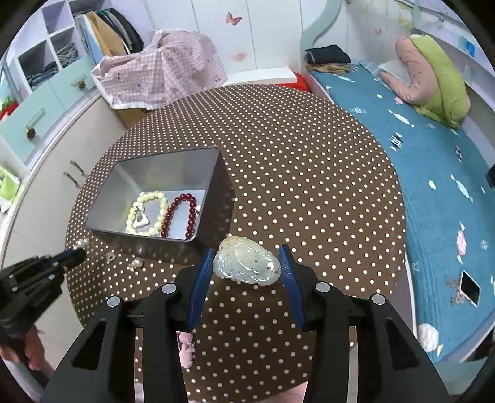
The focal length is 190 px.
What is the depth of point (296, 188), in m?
0.212
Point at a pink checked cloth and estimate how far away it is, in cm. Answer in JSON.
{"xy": [160, 71], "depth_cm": 67.8}
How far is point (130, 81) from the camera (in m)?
0.703
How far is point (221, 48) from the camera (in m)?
1.144
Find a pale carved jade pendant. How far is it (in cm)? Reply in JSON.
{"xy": [246, 263], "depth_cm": 11.3}
